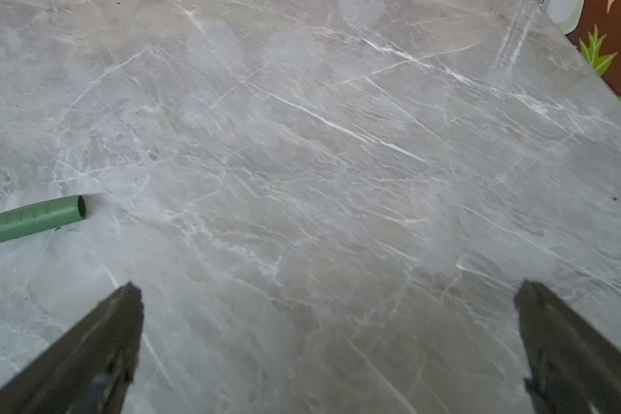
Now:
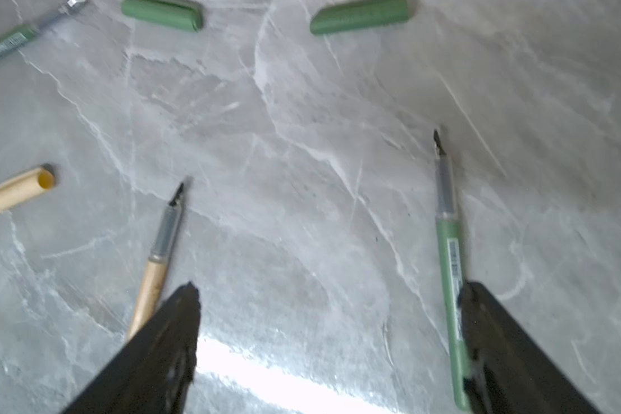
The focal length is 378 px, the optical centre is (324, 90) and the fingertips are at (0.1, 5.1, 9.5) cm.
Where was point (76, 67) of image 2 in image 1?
out of view
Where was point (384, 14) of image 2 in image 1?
[49, 217]
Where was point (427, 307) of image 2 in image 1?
out of view
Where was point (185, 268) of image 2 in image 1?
out of view
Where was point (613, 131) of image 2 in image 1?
[281, 293]
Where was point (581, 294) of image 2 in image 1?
out of view
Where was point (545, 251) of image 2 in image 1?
out of view
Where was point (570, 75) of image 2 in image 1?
[241, 247]
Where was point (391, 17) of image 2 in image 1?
[58, 218]
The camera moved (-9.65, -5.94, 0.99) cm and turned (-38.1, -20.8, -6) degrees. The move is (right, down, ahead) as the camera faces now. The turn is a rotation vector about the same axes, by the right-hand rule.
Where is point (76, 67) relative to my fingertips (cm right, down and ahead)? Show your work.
Same point in image 1: out of view, so can't triangulate
Depth by eye ≈ 27.0 cm
Right of the camera = (x - centre x) · depth / focal length = (76 - 324) · 27.0 / 378 = -17.7 cm
Down from the camera = (y - centre y) · depth / focal length = (67 - 90) · 27.0 / 378 = -1.6 cm
Offset = (right, down, depth) - fingertips = (-17.7, -1.6, 27.0) - (0.1, 5.1, 9.5) = (-17.8, -6.7, 17.5) cm
Would closing now pinch that exact spot? no
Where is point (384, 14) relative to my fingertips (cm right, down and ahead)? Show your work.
Same point in image 1: (49, 217)
Lens distortion: small
Corrected for the turn = (49, 217) rotated by (38.1, 20.8, 6) degrees = (222, -65)
Parallax in x = 222 - 384 = -162 px
Pixels from centre = 222 - 324 = -102 px
Depth = (focal length · move right - pixels from centre · move ahead) / parallax = (378 · (-9.65) - (-102) · 0.99) / (-162) = (-3647.7 - (-100.98)) / (-162) = -3546.72 / (-162) = 21.9 cm
Right of the camera ≈ 3.5 cm
Down from the camera ≈ -4.1 cm
Offset = (right, down, depth) - fingertips = (3.5, -4.1, 21.9) - (0.1, 5.1, 9.5) = (3.4, -9.2, 12.4) cm
Would closing now pinch that exact spot? no
